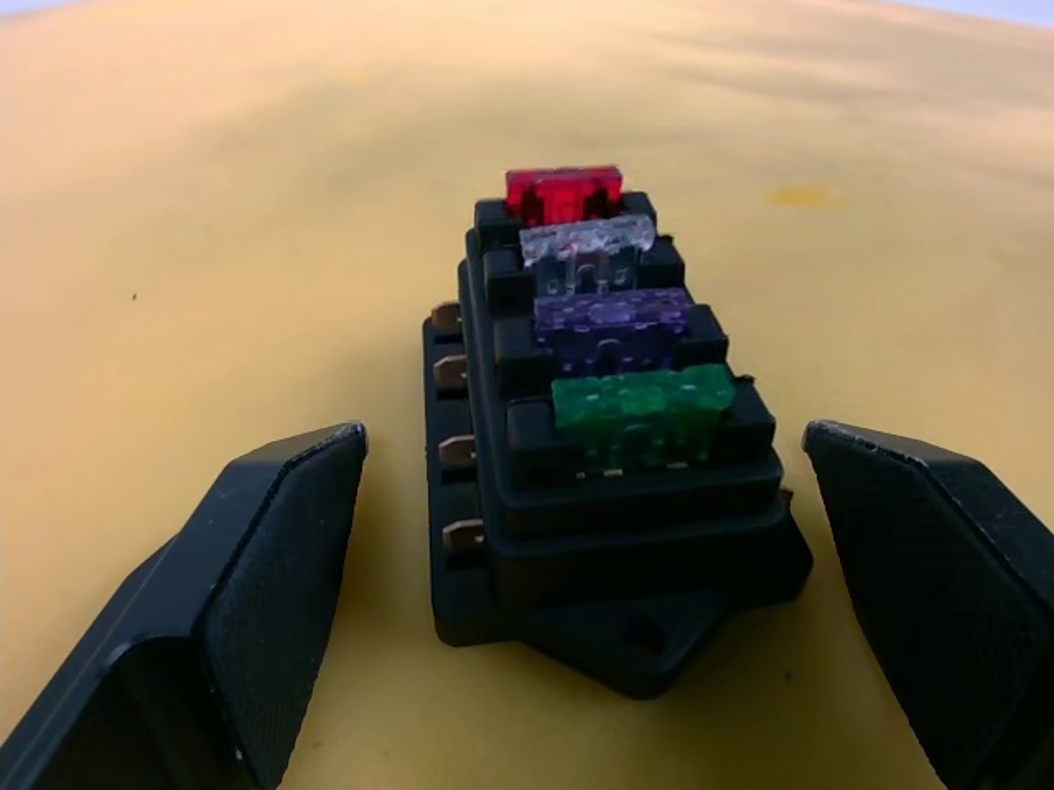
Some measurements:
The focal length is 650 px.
Which would a lidar pulse from the camera bounce back from sooner: the green fuse at (634, 420) or the red fuse at (554, 196)?
the green fuse
Which would a lidar pulse from the camera bounce back from later: the red fuse at (554, 196) or the green fuse at (634, 420)?
the red fuse
